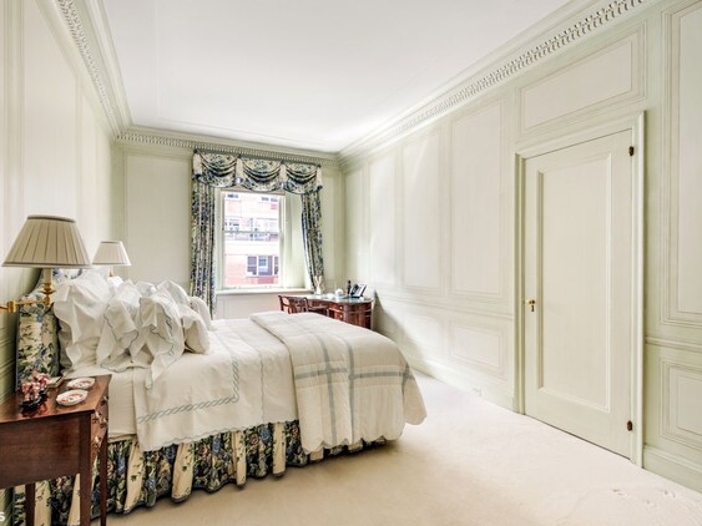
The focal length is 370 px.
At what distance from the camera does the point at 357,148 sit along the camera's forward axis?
18.5 ft

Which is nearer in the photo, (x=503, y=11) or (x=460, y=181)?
(x=503, y=11)

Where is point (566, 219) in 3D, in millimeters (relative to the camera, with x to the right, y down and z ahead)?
(1635, -327, 2855)

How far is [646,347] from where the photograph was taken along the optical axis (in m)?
2.36

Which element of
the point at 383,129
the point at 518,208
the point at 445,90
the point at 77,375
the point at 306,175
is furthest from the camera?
the point at 306,175

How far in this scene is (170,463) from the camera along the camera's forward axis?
6.61ft

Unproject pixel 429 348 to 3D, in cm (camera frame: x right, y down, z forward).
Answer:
(89, 97, 426)

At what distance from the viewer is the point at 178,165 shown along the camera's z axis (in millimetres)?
5134

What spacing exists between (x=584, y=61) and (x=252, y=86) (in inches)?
115

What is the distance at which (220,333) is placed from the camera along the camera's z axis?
2.91m

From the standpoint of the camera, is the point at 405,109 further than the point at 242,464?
Yes

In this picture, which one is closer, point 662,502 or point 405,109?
point 662,502

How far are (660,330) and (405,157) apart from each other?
3.15m

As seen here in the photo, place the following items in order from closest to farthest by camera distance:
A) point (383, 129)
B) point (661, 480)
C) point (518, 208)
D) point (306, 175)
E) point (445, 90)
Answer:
point (661, 480) < point (518, 208) < point (445, 90) < point (383, 129) < point (306, 175)

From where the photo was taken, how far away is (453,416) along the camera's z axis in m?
3.11

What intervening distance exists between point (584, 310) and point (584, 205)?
0.77 metres

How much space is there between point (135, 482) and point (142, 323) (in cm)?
81

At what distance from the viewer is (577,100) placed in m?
2.75

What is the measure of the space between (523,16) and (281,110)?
2.65m

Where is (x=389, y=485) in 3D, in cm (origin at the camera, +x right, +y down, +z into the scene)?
(22, 128, 217)

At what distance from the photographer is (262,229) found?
5800 mm

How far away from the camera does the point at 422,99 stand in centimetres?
404

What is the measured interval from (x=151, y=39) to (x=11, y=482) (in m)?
3.03
